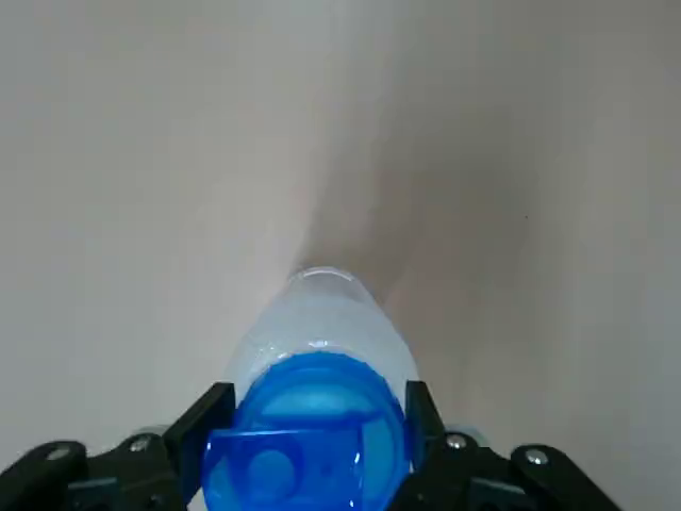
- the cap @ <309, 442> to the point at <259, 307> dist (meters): 0.259
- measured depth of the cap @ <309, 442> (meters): 0.126
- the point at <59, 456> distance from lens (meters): 0.096
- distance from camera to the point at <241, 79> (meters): 0.366
